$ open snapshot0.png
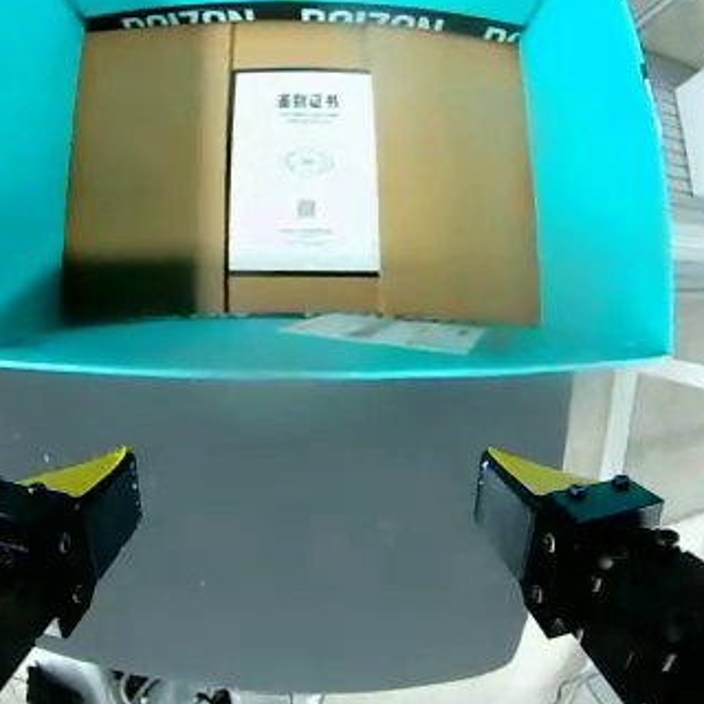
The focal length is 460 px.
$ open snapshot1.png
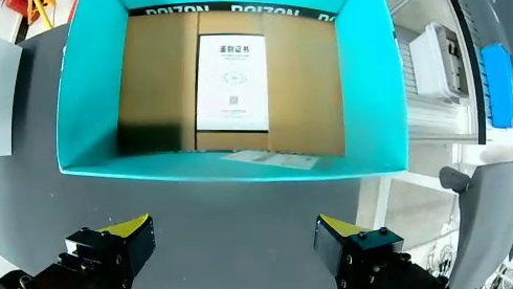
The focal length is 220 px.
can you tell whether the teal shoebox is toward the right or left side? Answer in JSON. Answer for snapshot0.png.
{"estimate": "left"}
